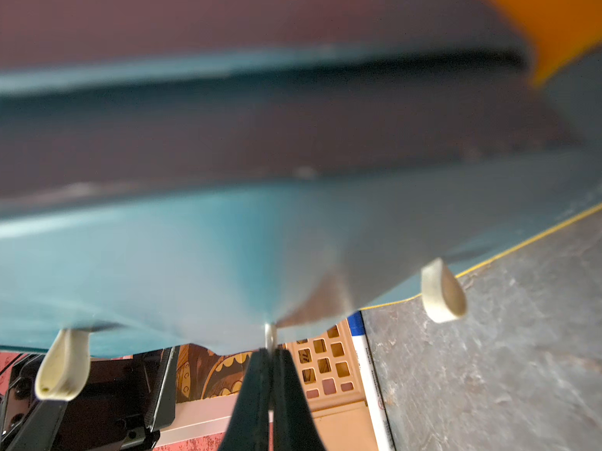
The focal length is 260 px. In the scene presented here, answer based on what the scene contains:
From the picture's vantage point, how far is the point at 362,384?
320 millimetres

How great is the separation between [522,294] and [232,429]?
0.135 m

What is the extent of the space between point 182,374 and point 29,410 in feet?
0.618

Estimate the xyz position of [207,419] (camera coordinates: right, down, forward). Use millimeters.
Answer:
(-110, 209, 293)

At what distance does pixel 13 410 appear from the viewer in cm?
14.4

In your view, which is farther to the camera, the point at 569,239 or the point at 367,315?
the point at 367,315

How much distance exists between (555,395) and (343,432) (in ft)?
0.752

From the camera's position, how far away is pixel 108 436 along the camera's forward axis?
0.566 ft

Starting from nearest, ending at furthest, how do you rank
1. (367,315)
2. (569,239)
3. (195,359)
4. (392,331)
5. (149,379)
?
1. (569,239)
2. (149,379)
3. (392,331)
4. (367,315)
5. (195,359)

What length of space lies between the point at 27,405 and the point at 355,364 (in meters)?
0.306

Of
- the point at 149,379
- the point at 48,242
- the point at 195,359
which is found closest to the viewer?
the point at 48,242

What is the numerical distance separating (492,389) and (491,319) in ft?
0.124

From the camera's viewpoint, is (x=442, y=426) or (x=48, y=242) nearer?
(x=48, y=242)

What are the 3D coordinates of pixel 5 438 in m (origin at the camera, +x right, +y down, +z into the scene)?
(-0.178, 0.120, 0.136)

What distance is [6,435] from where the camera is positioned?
0.137 m

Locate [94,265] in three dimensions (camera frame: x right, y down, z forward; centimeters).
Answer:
(-3.5, 0.6, 4.0)

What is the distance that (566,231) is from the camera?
110 mm

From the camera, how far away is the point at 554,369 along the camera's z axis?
12.3 cm

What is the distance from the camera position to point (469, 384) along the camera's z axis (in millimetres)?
171

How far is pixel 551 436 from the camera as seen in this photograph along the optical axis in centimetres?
12.9

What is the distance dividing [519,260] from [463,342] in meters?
0.065

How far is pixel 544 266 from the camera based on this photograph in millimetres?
120

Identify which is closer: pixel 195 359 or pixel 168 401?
pixel 168 401
